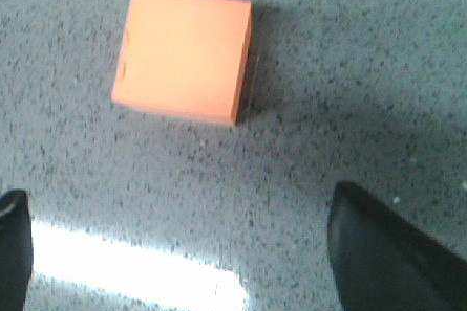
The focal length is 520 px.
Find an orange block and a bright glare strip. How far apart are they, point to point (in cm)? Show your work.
Orange block: pixel (183, 56), depth ≈ 25.2 cm
Bright glare strip: pixel (141, 269), depth ≈ 29.8 cm
Gap in the image plane ≈ 12.3 cm
Depth gap = 29.8 - 25.2 = 4.6 cm
Total distance = √(gap in the image plane² + depth gap²) = √(12.3² + 4.6²) = 13.1 cm
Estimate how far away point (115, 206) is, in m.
0.31
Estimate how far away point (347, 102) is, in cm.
29.9
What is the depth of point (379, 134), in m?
0.29
